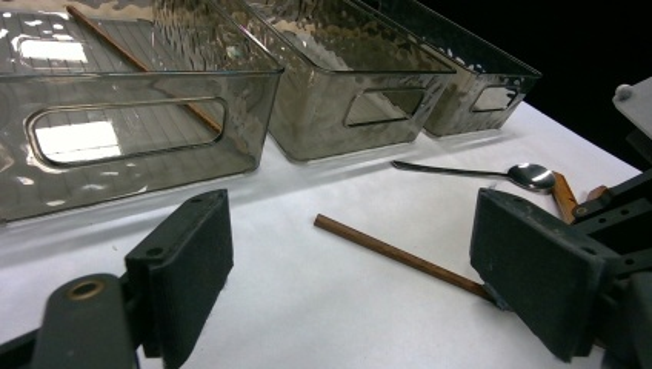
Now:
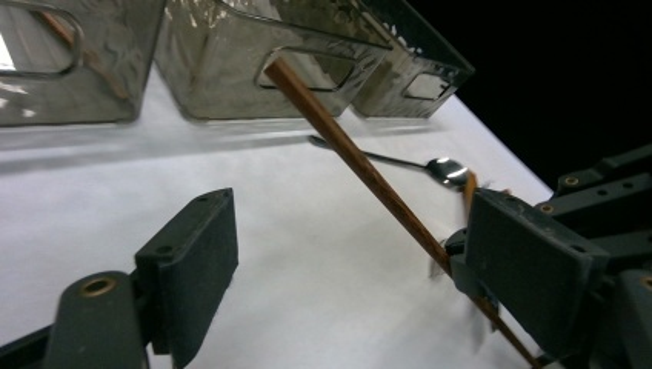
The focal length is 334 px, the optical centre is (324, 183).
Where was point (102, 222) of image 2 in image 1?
[251, 248]
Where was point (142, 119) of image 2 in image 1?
[260, 167]
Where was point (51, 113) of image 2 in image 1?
[204, 172]
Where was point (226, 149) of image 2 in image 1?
[327, 182]
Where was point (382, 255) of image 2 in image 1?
hidden
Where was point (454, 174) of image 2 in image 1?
[538, 177]
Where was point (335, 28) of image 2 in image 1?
[398, 64]
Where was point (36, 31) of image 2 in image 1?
[182, 115]
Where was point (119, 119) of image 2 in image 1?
[245, 169]
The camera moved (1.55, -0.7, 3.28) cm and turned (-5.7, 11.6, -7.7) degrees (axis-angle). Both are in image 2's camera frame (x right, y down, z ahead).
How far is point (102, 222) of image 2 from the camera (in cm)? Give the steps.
Match in image 1: (251, 248)
Lens distortion: small
With the camera's turn undone = (251, 248) rotated by (5.7, -11.6, 7.7) degrees = (171, 202)
Shift in x = 171 - 102 = 69 px
Pixels from centre = 171 - 324 = -153 px
Depth = (focal length · move right - pixels from centre · move ahead) / shift = (334 · 1.55 - (-153) · 3.28) / 69 = (517.7 - (-501.84)) / 69 = 1019.54 / 69 = 14.8 cm
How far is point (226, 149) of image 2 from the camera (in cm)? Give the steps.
Match in image 1: (327, 182)
Lens distortion: small
With the camera's turn undone = (327, 182) rotated by (5.7, -11.6, 7.7) degrees = (261, 144)
Shift in x = 261 - 226 = 35 px
Pixels from centre = 261 - 324 = -63 px
Depth = (focal length · move right - pixels from centre · move ahead) / shift = (334 · 1.55 - (-63) · 3.28) / 35 = (517.7 - (-206.64)) / 35 = 724.34 / 35 = 20.7 cm
